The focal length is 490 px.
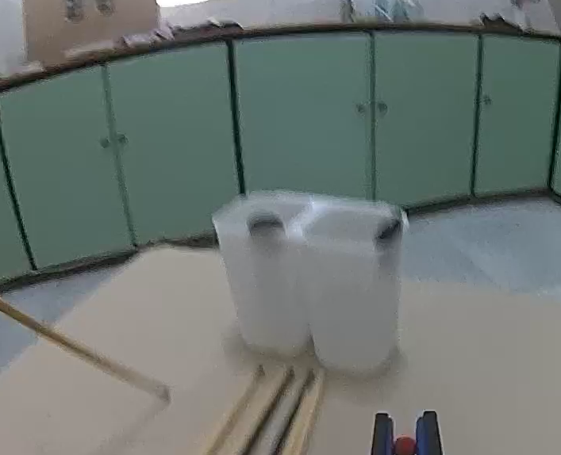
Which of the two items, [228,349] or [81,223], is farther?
[81,223]

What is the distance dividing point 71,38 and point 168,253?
144.9 cm

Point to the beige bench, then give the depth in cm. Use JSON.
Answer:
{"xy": [523, 365], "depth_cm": 36.5}

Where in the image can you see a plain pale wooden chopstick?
(74, 344)

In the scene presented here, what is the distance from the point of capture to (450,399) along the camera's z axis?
34.5cm

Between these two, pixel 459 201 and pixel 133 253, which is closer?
pixel 133 253

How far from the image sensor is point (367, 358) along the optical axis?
1.249 ft

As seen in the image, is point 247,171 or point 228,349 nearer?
point 228,349

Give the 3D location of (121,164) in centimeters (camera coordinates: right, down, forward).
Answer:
(-57.5, -23.5, 168.2)

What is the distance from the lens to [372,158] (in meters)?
1.803

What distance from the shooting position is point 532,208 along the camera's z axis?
193.1cm

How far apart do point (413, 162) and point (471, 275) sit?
1.837 feet

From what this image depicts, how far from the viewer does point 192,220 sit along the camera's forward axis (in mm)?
1809

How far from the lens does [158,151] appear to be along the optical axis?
5.529ft

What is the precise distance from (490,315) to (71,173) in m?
1.582

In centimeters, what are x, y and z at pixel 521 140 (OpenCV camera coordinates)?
(101.6, -40.7, 190.8)

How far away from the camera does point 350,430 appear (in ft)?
1.090

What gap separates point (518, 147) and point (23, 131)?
1.978 m

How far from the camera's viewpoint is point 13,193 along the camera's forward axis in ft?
5.378
